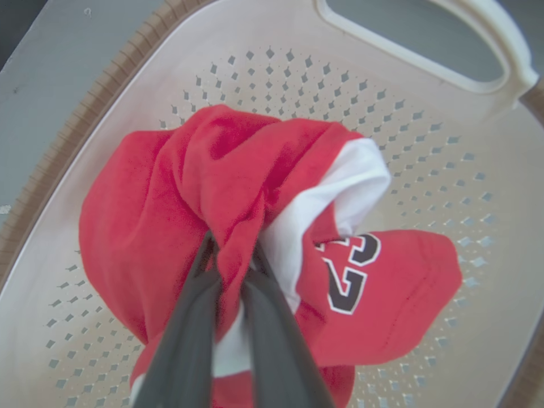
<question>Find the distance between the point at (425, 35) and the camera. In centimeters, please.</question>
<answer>32 centimeters</answer>
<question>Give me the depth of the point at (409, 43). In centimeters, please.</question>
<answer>32 centimeters</answer>
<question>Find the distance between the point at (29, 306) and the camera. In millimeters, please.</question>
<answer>153 millimeters</answer>
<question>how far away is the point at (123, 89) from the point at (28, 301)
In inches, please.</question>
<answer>6 inches</answer>
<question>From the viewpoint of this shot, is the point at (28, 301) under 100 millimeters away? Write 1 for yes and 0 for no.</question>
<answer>0</answer>
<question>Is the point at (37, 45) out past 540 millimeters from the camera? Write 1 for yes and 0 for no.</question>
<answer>0</answer>
